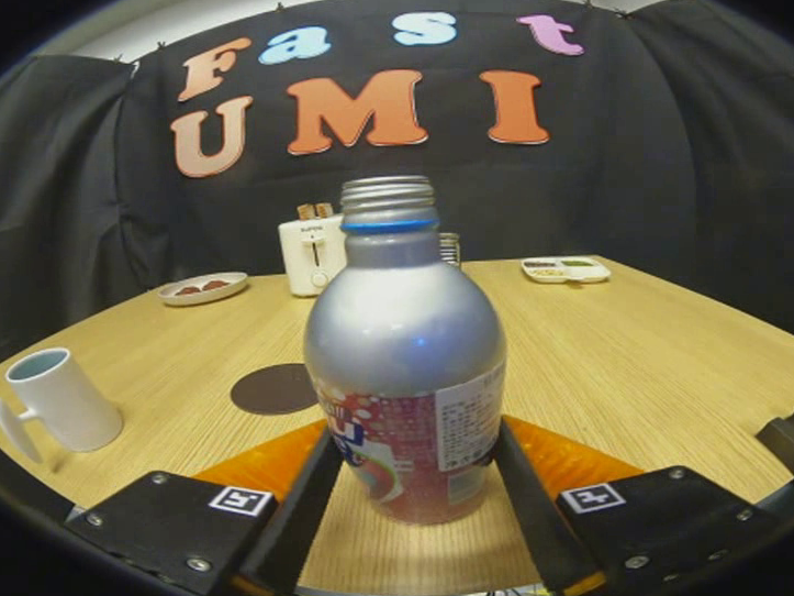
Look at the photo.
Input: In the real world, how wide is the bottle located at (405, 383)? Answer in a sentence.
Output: The bottle located at (405, 383) is approximately 6.4 centimeters in width.
